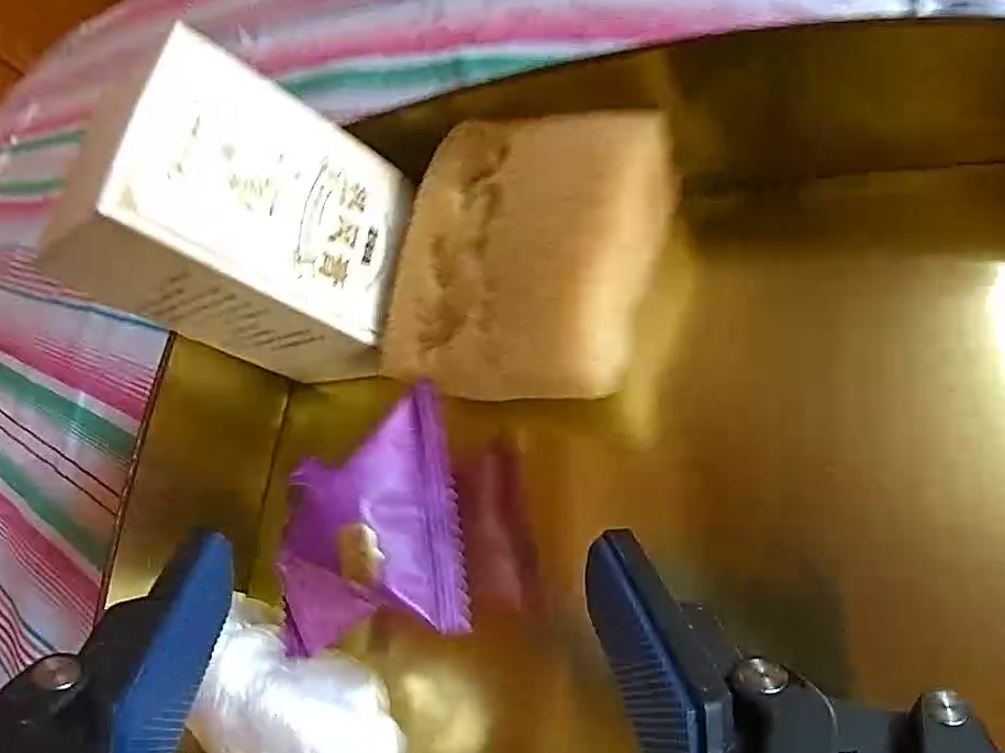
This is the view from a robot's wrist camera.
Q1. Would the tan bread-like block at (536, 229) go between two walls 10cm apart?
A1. Yes

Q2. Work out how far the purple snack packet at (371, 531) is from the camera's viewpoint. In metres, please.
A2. 0.14m

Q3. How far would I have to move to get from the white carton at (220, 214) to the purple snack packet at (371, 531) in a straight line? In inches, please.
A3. 3in

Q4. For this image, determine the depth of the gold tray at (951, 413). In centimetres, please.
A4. 11cm

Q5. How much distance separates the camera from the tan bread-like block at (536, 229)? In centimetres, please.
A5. 14cm

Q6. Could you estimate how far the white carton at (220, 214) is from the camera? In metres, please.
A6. 0.14m

